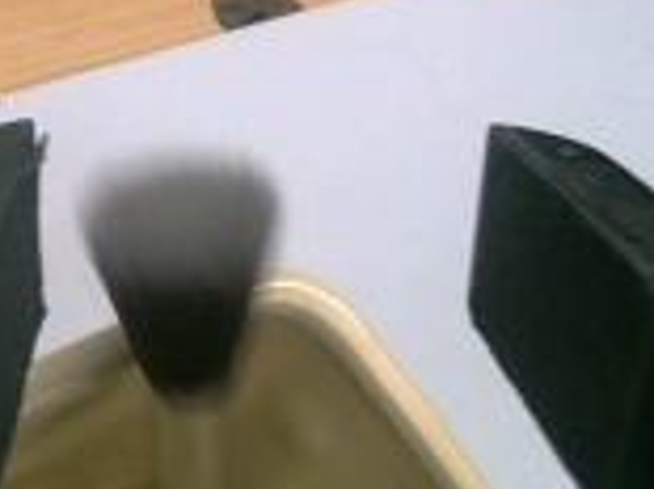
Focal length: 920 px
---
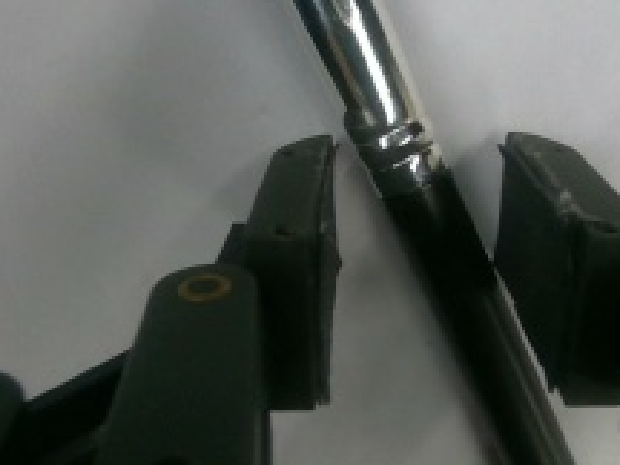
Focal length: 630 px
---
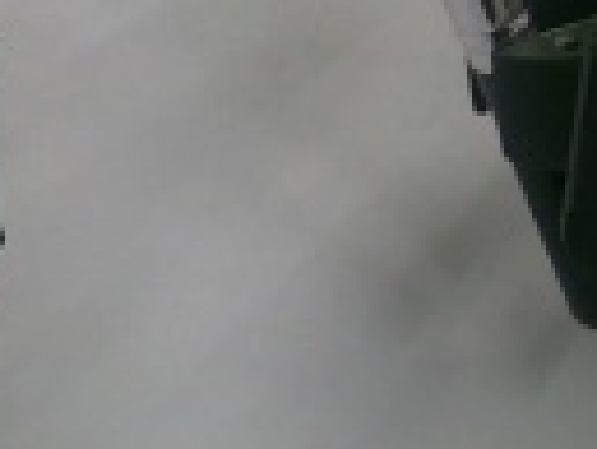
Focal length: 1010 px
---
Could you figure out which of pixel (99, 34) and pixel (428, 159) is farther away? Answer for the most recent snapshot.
pixel (428, 159)
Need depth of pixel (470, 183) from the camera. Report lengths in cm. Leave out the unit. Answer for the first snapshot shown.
37.1
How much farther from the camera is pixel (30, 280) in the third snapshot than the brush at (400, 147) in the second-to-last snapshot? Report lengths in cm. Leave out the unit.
10.7
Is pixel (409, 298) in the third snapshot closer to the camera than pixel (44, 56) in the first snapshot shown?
yes
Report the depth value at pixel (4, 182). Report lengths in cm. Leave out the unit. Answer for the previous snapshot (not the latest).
10.9
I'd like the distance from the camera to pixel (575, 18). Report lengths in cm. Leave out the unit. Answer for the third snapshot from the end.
47.7
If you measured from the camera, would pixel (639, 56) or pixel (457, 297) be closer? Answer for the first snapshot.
pixel (457, 297)
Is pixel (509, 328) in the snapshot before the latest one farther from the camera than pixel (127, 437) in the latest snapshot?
no
